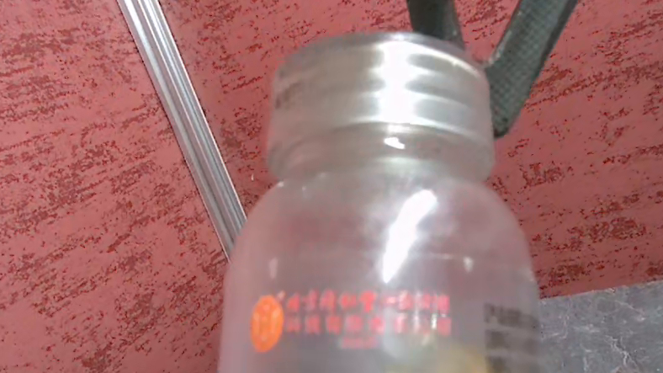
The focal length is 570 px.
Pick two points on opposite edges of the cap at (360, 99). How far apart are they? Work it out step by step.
Real size ≈ 3.6 cm
Endpoints: (272, 101), (489, 98)
Apparent size = sqrt((489 - 272)^2 + (101 - 98)^2) = 217 px
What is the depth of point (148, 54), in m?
0.714
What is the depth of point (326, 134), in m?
0.085
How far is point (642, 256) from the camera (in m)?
0.617
